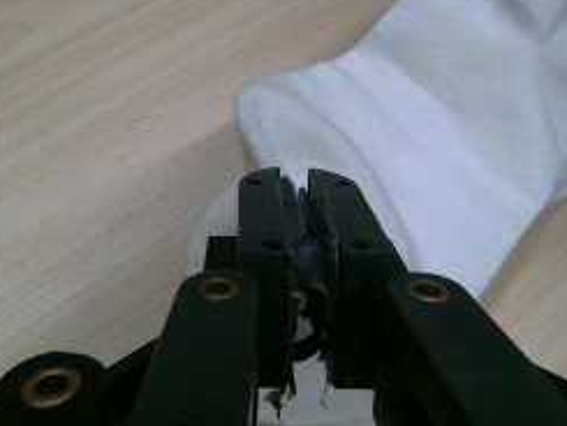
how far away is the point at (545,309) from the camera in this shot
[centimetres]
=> 18 cm
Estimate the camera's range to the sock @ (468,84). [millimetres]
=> 172 mm
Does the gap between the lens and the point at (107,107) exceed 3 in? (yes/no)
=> Yes
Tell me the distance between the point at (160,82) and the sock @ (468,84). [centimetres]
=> 11 cm
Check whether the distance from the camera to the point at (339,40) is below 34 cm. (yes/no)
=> Yes
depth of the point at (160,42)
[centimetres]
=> 19 cm
